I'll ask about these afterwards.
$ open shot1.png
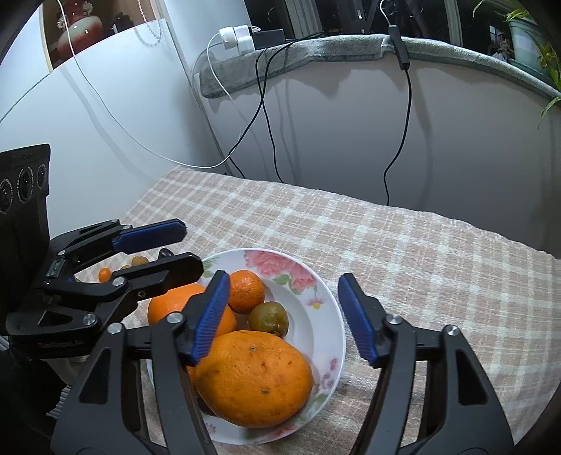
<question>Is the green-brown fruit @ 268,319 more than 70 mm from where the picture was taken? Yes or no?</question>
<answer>Yes</answer>
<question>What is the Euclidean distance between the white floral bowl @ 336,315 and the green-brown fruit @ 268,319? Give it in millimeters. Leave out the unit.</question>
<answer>51</answer>
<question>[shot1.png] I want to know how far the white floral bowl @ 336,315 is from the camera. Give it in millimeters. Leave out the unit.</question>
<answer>143</answer>
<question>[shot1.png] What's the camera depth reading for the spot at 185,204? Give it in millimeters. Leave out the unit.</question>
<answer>346</answer>
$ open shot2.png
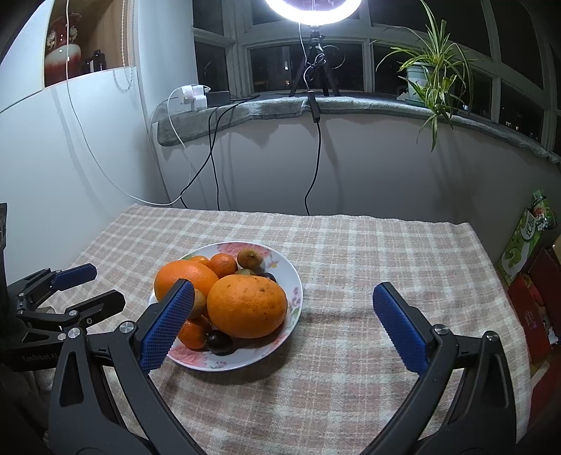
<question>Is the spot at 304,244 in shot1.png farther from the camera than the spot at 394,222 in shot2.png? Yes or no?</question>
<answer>No</answer>
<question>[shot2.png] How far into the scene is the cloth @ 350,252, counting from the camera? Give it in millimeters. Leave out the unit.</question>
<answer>297</answer>
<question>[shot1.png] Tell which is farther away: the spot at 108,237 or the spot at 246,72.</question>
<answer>spot at 246,72</answer>
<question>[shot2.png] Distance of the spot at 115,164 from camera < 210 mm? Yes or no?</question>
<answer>No</answer>
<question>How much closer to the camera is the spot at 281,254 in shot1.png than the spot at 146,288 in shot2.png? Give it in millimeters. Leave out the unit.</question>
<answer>68</answer>
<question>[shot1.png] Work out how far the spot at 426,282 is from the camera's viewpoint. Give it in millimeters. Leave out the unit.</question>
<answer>165</answer>
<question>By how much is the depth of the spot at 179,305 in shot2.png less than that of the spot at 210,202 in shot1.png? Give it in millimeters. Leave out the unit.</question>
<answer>236</answer>
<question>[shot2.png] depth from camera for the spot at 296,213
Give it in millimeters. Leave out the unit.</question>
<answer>569</answer>
